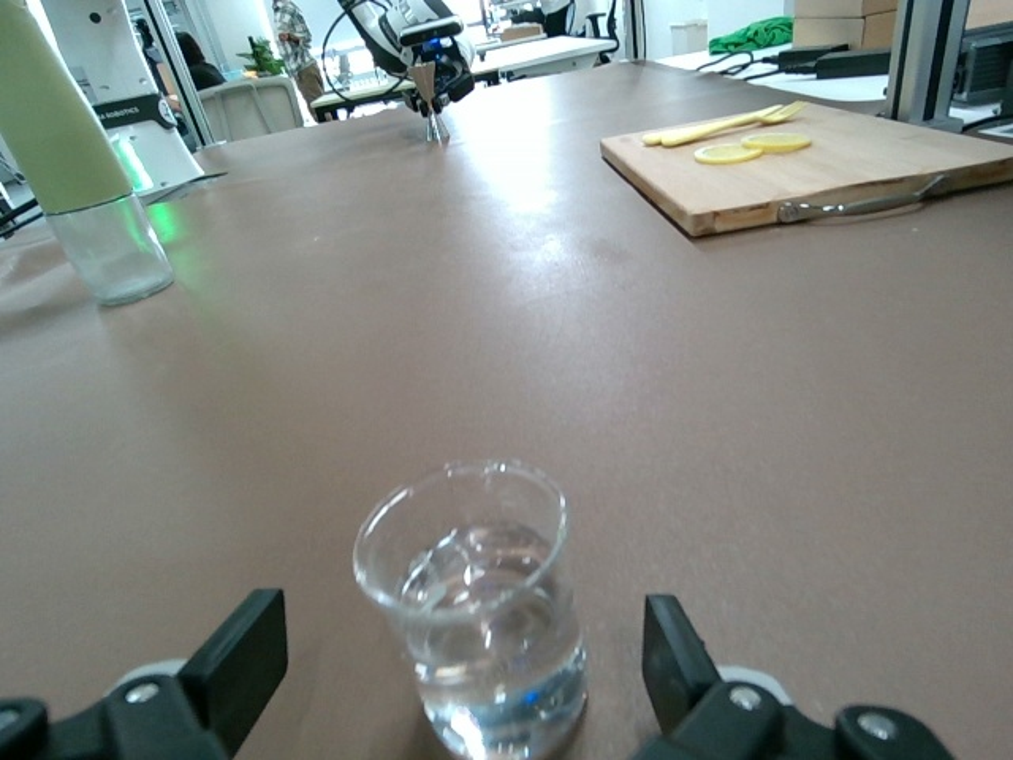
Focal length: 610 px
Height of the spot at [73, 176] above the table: 107 millimetres
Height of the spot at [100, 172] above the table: 104 millimetres
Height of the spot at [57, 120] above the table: 146 millimetres
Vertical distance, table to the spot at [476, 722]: 19 millimetres
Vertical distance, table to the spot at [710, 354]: 0 millimetres
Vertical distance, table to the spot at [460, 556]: 34 millimetres
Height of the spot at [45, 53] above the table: 190 millimetres
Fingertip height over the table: 21 millimetres
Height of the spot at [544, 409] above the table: 0 millimetres
